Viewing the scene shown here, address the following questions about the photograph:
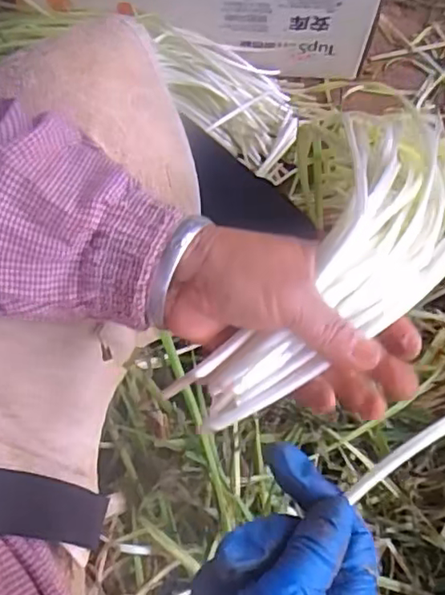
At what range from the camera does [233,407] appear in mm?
282

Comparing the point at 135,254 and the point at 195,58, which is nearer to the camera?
the point at 135,254

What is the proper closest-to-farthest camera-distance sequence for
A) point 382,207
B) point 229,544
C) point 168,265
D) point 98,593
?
point 229,544 → point 168,265 → point 382,207 → point 98,593

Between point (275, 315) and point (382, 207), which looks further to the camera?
point (382, 207)

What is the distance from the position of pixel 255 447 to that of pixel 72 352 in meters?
0.226

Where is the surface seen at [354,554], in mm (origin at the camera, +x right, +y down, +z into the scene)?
(54, 104, 250)

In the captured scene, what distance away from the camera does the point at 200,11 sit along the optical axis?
68.9 cm

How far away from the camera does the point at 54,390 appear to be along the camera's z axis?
0.354 metres

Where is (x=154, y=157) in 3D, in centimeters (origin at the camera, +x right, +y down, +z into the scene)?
(-4.0, -8.2, 34.0)

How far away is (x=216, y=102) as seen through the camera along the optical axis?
0.688 m

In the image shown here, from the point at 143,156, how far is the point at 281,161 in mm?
406

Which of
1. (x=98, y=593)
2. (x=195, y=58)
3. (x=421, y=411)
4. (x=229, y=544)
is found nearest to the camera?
(x=229, y=544)

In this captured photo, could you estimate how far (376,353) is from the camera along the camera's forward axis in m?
0.271

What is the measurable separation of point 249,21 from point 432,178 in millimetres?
455

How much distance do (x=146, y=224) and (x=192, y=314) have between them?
47 mm

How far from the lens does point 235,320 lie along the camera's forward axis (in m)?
0.273

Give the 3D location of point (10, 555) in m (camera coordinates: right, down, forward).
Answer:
(-0.105, 0.126, 0.305)

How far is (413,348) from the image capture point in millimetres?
292

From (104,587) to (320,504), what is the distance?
0.880 ft

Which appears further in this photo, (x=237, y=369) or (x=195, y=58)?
(x=195, y=58)

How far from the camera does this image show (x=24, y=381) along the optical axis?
33.6cm

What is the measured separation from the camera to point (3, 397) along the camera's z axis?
0.330 m

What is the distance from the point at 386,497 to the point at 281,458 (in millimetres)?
298
